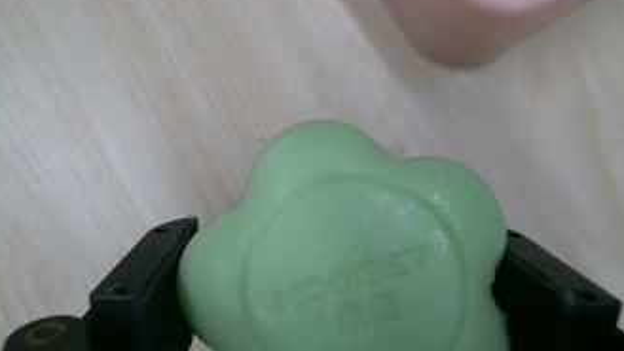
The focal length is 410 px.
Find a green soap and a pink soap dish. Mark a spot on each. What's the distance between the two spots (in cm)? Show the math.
Green soap: pixel (336, 277), depth ≈ 6.8 cm
Pink soap dish: pixel (461, 21), depth ≈ 11.3 cm
Gap in the image plane ≈ 7.5 cm
Depth gap = 11.3 - 6.8 = 4.5 cm
Distance = √(gap in the image plane² + depth gap²) = √(7.5² + 4.5²) = 8.7 cm
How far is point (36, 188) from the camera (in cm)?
12.9
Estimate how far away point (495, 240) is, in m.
0.077
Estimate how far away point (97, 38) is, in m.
0.133
